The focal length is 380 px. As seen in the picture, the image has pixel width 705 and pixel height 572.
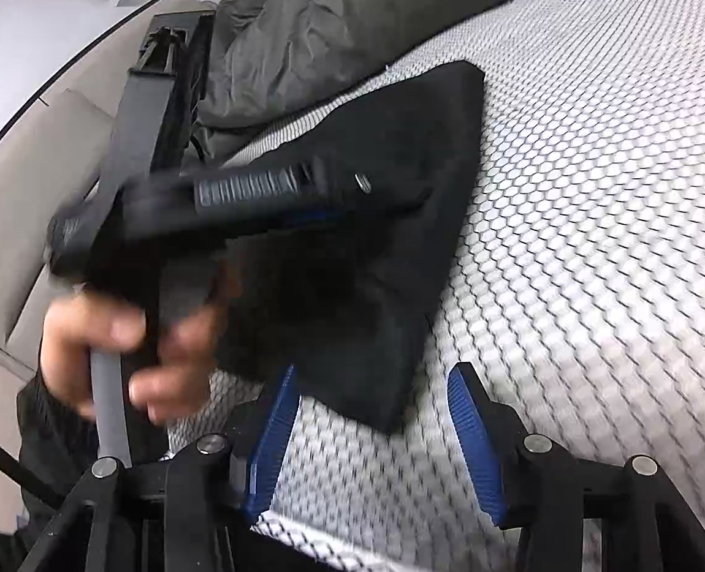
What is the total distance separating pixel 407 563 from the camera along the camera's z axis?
0.115m

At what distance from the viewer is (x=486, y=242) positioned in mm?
189

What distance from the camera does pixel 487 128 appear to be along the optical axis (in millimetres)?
243

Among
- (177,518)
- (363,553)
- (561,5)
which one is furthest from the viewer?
(561,5)

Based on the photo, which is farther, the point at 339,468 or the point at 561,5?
the point at 561,5

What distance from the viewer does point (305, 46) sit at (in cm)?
55.3

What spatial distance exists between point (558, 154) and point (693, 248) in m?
0.102

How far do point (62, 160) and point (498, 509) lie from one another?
1.591 m

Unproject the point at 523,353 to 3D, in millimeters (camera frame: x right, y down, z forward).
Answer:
(70, 28, 142)

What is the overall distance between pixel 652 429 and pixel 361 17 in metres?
0.584

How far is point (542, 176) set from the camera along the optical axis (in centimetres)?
18.7

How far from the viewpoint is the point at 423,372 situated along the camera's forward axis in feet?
0.554

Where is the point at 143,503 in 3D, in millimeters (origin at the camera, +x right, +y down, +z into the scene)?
(-47, 49, 64)

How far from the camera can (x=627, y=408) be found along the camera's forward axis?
0.101m

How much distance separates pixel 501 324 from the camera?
0.514 ft

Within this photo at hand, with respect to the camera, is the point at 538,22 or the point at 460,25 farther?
the point at 460,25

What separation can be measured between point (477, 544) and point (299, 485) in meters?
0.095

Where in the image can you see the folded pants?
(405, 237)
